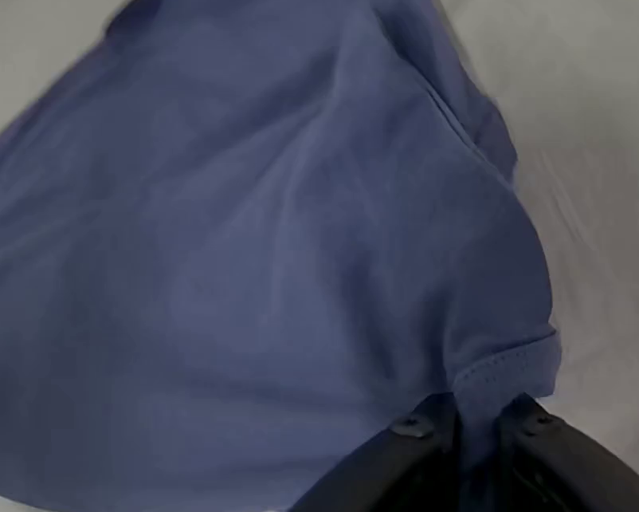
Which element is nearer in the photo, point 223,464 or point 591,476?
point 591,476

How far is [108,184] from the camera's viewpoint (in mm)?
276

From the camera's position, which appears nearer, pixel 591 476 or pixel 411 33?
pixel 591 476

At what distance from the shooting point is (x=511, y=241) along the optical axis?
141mm

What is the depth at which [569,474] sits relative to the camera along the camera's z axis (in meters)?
0.063

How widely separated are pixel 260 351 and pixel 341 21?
16.0 centimetres

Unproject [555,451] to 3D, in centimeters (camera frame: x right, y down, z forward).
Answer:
(3.9, 3.7, 7.0)

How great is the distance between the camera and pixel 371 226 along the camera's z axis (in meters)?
0.174

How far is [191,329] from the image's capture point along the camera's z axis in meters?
0.222

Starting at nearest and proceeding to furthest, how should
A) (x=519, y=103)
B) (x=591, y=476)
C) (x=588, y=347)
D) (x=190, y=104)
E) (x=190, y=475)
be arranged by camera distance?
(x=591, y=476)
(x=588, y=347)
(x=519, y=103)
(x=190, y=475)
(x=190, y=104)

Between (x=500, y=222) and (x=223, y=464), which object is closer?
(x=500, y=222)

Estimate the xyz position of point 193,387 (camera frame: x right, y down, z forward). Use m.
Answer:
(-0.064, 0.063, 0.217)

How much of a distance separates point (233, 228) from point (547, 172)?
143 millimetres

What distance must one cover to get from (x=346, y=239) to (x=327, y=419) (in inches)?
2.88

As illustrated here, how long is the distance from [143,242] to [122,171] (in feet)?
0.181

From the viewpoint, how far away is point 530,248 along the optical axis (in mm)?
139

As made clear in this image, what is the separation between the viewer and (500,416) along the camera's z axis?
0.090 metres

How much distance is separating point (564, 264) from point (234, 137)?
0.554 feet

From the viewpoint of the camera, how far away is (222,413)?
0.207 metres

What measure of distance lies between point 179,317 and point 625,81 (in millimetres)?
230

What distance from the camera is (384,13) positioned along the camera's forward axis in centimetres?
19.9

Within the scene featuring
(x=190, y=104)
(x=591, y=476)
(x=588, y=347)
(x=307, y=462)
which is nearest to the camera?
(x=591, y=476)

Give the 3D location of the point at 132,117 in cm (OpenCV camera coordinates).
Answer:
(-12.6, -8.2, 27.7)
